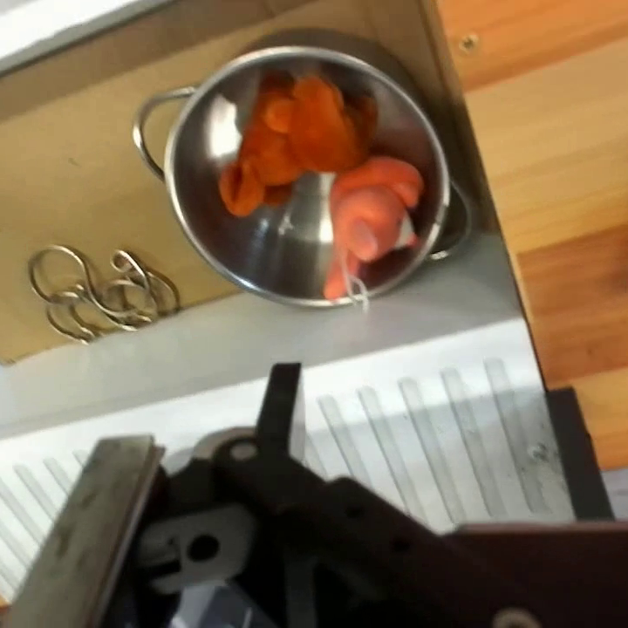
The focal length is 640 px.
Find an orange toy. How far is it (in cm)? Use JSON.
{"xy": [377, 190], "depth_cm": 28.7}
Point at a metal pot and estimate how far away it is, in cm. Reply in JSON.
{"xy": [268, 249], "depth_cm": 31.4}
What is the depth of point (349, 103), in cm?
27.5
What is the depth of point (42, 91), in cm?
31.4
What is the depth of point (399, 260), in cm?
29.6
